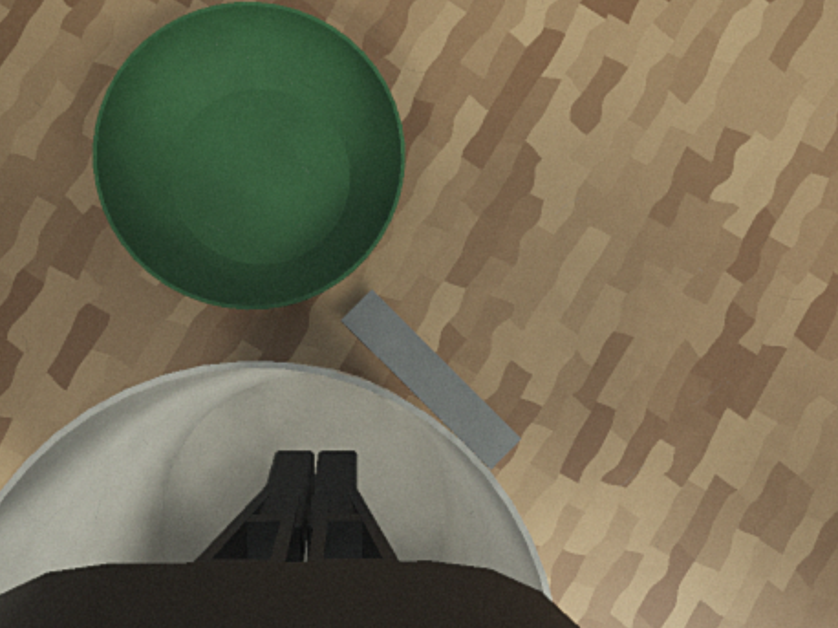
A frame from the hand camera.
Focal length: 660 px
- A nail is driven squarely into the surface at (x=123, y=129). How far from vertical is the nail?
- 60°
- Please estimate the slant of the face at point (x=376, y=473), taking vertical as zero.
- 90°
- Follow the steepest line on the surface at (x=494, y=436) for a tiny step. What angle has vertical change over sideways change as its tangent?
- 0°
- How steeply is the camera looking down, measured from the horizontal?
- 83°
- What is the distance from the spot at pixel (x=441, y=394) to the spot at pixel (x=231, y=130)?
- 13.7 centimeters
